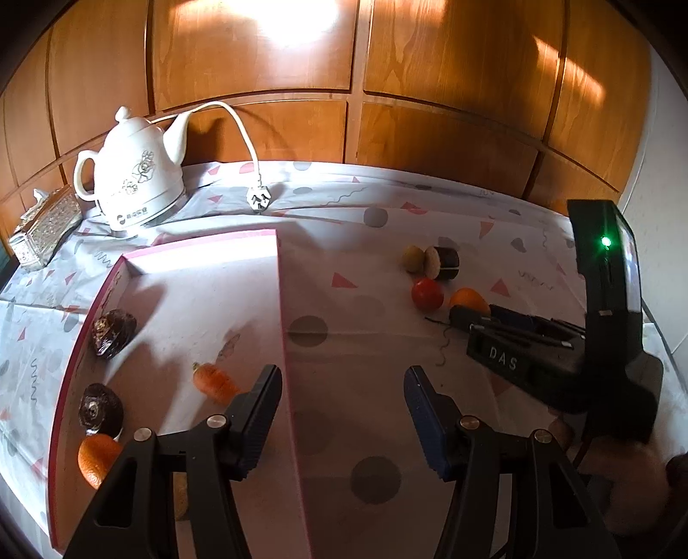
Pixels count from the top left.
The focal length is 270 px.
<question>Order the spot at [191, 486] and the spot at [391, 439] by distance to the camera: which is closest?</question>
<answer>The spot at [191, 486]</answer>
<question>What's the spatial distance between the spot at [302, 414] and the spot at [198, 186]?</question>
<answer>Approx. 42.4 cm</answer>
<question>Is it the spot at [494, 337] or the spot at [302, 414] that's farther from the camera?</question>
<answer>The spot at [302, 414]</answer>
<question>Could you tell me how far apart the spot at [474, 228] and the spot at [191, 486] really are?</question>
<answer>Approx. 38.5 cm</answer>
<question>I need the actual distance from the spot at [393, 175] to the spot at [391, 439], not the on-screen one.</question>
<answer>Approx. 40.2 cm</answer>
